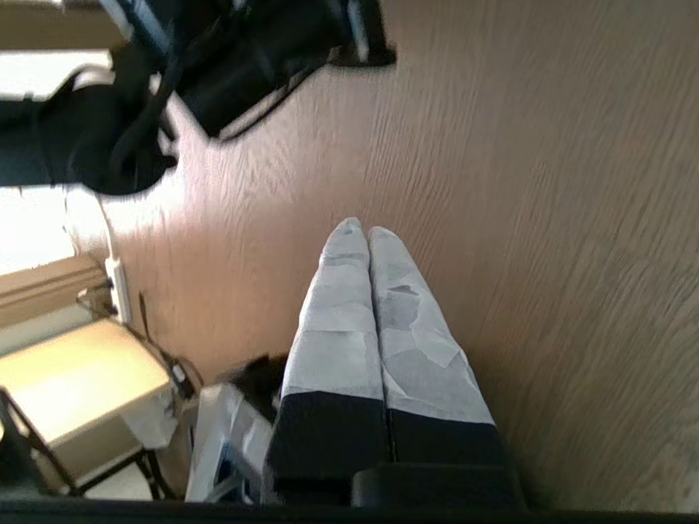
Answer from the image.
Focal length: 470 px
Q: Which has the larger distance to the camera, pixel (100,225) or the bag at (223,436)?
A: pixel (100,225)
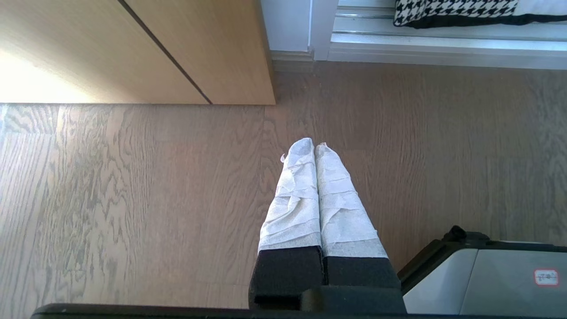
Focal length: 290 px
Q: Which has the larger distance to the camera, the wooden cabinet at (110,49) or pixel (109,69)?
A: pixel (109,69)
